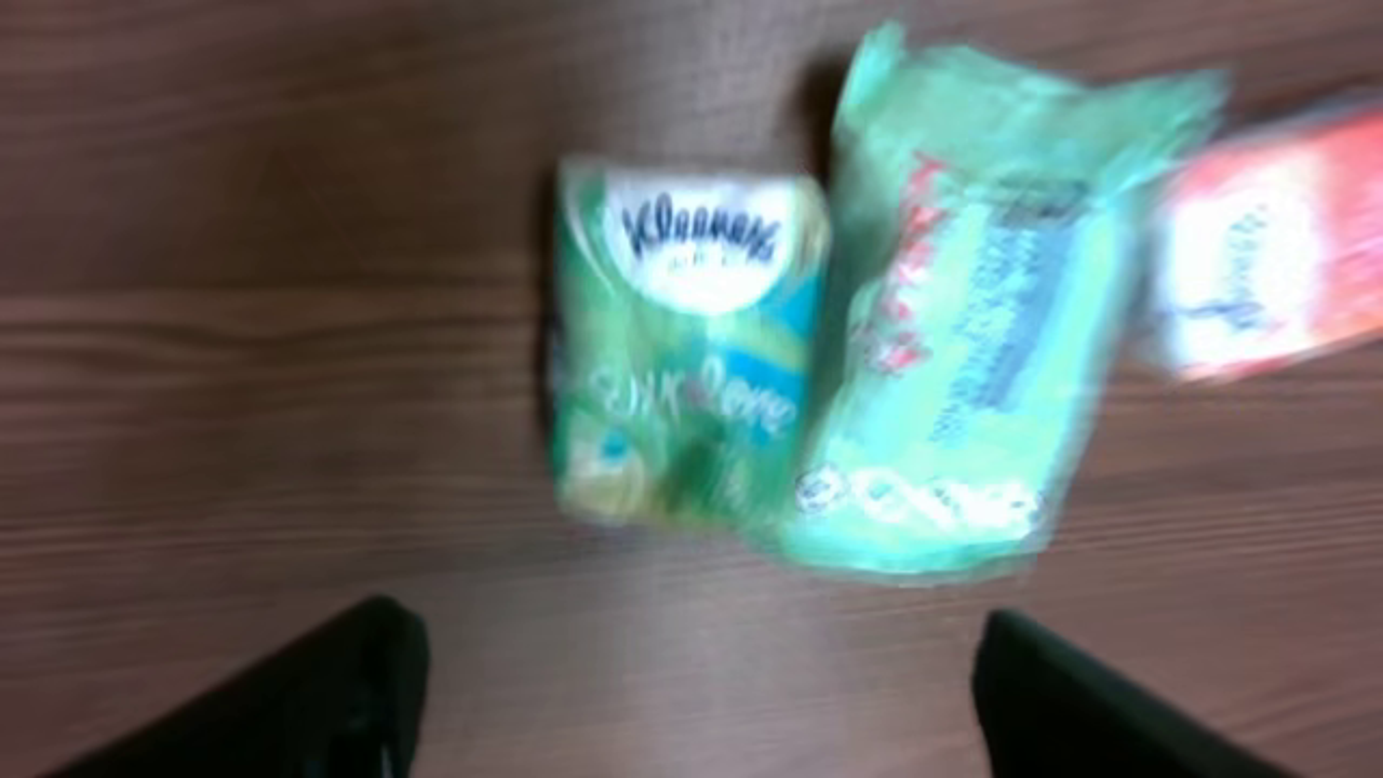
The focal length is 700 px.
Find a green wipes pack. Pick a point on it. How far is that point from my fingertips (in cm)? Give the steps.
Where the fingertips would meet: at (687, 639), depth ≈ 9.5 cm
Green wipes pack: at (688, 247), depth ≈ 12.9 cm
Forward = object depth - fingertip depth = 12.9 - 9.5 = 3.4 cm
Right of the fingertips ≈ 0.0 cm
Down from the fingertips ≈ -6.0 cm
Total distance = √(forward² + right² + down²) = √(3.4² + 0.0² + (-6.0)²) = 6.9 cm
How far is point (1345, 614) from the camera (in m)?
0.227
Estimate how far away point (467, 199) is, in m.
0.150
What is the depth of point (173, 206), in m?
0.143
